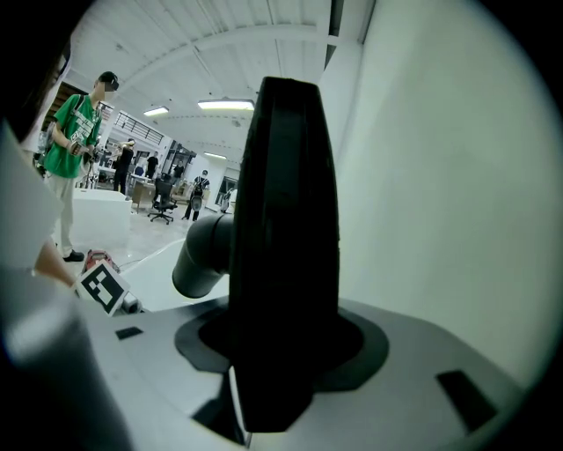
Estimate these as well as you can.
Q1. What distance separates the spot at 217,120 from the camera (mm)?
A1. 2736 millimeters

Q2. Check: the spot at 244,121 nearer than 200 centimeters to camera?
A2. no

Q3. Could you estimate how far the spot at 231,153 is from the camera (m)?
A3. 4.916 meters

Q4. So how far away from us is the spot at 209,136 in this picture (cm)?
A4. 383.0 centimeters

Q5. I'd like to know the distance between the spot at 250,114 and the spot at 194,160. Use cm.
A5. 476.7 centimeters

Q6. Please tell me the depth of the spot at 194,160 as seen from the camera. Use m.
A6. 5.364 meters

